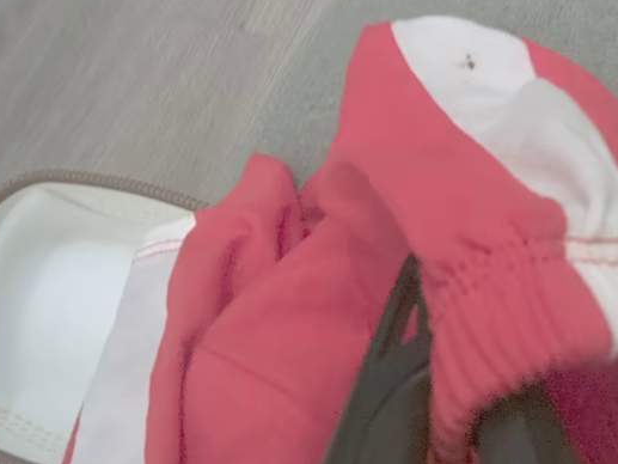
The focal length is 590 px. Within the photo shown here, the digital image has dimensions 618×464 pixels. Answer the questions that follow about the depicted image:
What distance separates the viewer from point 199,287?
18.9 cm

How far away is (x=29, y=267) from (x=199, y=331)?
0.519m

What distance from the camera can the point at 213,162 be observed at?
74.5 cm

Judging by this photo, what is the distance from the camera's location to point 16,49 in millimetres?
941

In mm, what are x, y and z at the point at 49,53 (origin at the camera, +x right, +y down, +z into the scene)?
(-360, -255, 914)

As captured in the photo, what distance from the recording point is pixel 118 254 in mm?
639

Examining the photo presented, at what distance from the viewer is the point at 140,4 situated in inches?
35.09

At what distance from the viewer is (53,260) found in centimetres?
64.3

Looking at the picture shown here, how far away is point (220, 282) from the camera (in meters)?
0.192

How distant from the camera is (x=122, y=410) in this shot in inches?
9.01

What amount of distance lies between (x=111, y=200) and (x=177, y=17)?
14.79 inches

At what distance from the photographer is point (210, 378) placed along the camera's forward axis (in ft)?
0.510

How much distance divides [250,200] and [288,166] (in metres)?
0.030

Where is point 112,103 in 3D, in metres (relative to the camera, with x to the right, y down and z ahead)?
(-0.251, -0.170, 0.837)

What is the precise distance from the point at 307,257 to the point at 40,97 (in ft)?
2.708

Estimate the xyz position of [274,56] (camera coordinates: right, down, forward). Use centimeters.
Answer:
(-4.2, -22.6, 77.5)

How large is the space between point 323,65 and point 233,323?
16.2 centimetres
